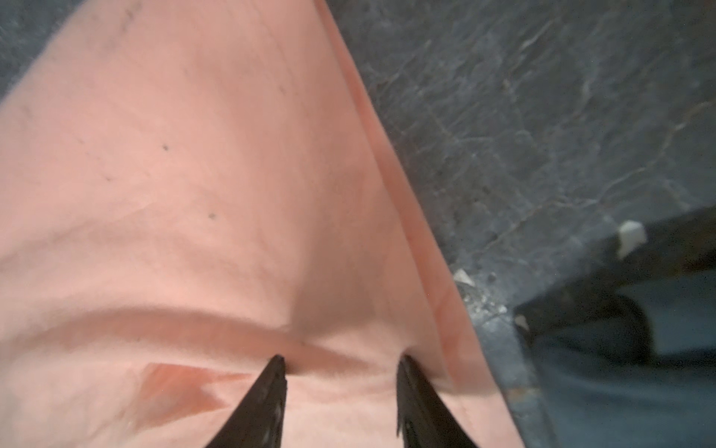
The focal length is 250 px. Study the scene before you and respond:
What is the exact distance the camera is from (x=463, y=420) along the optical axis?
98mm

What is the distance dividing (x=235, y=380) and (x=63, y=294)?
0.075m

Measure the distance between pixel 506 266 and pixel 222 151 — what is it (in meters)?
0.102

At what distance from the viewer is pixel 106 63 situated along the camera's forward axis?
3.35 inches

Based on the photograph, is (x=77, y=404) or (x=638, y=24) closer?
(x=638, y=24)

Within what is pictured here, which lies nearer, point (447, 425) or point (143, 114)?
point (447, 425)

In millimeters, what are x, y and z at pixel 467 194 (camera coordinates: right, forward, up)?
(40, 79, 9)

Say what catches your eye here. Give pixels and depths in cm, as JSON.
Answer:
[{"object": "shirt", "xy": [173, 175], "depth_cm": 8.6}]

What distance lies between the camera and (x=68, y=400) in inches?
4.55

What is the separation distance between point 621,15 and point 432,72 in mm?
45

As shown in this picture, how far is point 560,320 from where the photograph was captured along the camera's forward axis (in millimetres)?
83

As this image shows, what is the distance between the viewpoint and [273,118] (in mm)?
83

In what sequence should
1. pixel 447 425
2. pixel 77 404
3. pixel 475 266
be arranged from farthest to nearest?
pixel 77 404 → pixel 475 266 → pixel 447 425

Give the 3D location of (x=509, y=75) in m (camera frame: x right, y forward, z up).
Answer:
(0.047, 0.070, 0.039)

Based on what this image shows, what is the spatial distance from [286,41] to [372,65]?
0.027 metres

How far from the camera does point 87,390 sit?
112mm

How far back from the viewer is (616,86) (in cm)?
6.6

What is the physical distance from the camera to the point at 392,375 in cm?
9.6
